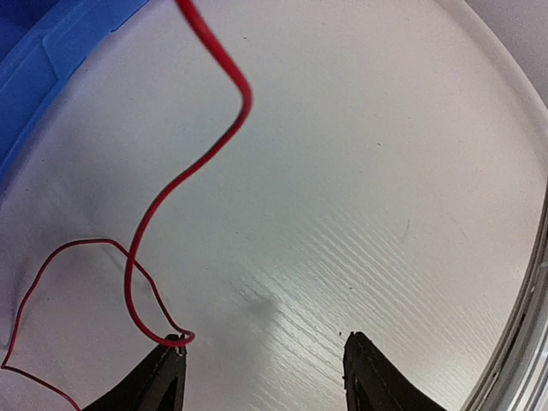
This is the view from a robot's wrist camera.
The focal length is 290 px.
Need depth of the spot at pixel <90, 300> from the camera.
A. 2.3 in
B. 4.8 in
B
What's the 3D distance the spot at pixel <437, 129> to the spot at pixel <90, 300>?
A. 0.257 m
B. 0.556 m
A
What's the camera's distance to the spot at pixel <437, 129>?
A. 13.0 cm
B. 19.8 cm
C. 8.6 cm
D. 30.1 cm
B
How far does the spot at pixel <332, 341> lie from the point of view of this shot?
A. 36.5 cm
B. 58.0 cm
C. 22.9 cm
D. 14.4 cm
D
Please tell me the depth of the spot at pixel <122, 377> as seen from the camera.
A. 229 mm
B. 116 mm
B
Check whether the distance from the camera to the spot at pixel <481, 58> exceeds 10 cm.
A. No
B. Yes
B
